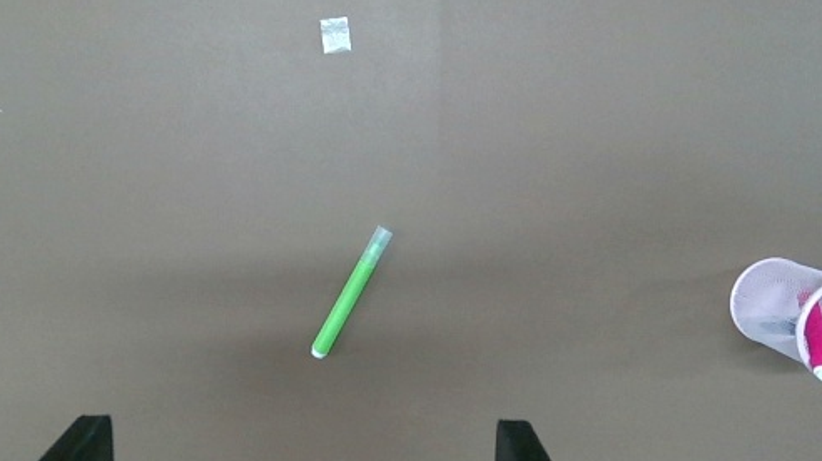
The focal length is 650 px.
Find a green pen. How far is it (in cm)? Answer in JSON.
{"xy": [348, 298], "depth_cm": 58.1}
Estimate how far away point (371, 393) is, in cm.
59.9
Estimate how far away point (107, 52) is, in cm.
56.2
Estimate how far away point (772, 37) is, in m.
0.574
